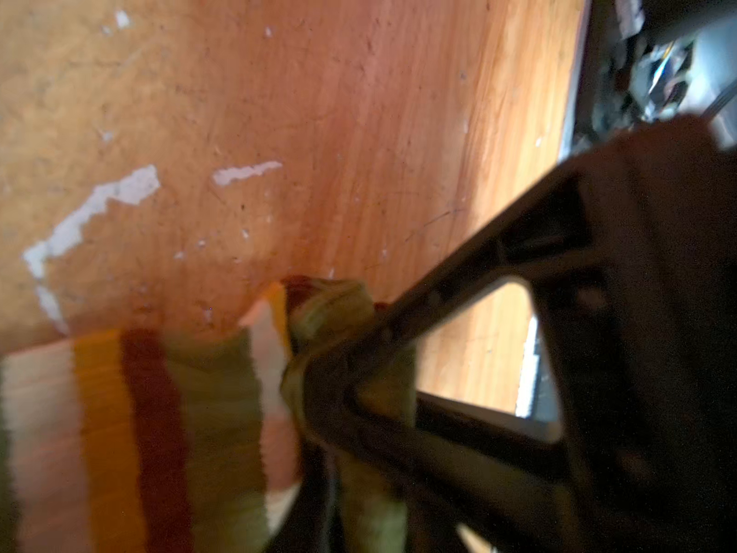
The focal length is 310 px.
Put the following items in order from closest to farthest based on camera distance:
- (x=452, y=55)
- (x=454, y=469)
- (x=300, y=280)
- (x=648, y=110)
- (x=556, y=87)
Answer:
(x=454, y=469) → (x=300, y=280) → (x=452, y=55) → (x=556, y=87) → (x=648, y=110)

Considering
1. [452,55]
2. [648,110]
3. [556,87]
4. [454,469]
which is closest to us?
[454,469]

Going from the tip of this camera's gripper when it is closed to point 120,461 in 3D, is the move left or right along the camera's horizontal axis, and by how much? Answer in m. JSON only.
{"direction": "left", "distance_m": 0.053}

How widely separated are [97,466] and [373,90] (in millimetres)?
122

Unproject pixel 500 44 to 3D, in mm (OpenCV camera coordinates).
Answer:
(61, -101, 142)

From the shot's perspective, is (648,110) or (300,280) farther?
(648,110)

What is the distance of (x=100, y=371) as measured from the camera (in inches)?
2.64

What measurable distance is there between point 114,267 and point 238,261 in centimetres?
2.7

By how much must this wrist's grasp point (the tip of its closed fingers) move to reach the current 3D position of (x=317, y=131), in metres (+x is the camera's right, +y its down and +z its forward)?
(-0.014, -0.091, 0.000)

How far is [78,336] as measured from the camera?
0.222 ft

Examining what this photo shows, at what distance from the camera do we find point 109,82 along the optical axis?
6.8 centimetres

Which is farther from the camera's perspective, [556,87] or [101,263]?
[556,87]

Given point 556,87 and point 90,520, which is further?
point 556,87

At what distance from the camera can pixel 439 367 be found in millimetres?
127

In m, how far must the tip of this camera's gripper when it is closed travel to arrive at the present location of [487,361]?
0.07

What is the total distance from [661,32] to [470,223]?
0.20 m

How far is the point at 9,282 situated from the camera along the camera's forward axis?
0.06 meters

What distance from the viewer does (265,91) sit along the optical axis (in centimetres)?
8.7

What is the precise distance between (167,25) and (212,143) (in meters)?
0.03

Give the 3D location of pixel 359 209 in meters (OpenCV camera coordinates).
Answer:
(-0.003, -0.021, 0.105)

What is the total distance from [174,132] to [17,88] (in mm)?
28

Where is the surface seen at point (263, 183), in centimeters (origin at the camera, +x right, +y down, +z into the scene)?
(-3.0, -2.5, 8.8)

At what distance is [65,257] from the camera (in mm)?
66

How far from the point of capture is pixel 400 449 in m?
0.07

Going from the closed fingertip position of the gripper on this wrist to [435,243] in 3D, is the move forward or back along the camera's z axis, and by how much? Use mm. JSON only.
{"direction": "forward", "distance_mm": 29}

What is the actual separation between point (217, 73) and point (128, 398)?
0.256ft

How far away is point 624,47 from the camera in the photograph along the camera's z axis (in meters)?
0.19
